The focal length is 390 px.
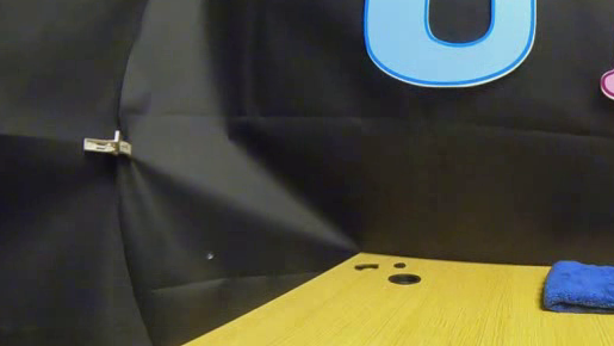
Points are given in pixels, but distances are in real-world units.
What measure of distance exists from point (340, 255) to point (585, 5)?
28.49 inches

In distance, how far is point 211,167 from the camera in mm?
767

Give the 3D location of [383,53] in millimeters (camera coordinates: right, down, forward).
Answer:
(117, -234, 624)

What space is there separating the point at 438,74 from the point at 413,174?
0.680 ft

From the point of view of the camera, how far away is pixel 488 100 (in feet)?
1.860

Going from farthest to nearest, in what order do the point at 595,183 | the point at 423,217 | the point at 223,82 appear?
the point at 223,82
the point at 423,217
the point at 595,183

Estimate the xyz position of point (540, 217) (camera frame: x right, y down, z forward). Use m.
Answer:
(0.398, 0.088, 0.563)

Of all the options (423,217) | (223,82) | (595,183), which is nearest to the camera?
(595,183)

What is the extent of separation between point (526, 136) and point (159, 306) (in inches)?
29.51

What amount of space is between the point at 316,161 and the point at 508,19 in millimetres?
453

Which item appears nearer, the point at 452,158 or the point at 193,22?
the point at 452,158

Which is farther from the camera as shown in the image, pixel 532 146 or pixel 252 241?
pixel 252 241

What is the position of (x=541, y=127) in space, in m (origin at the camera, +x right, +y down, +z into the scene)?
(0.373, -0.093, 0.530)

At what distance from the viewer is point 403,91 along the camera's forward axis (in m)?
0.633

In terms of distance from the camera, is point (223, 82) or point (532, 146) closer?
point (532, 146)

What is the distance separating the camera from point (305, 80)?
0.713m

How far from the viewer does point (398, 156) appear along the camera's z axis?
26.35 inches

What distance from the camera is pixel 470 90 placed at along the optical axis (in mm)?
577

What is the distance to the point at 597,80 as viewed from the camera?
0.465m

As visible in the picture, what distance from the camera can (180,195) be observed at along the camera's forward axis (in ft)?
2.413

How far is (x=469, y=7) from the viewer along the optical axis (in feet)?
1.795

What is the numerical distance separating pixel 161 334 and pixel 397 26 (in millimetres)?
717

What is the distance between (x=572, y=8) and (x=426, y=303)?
58.8 cm
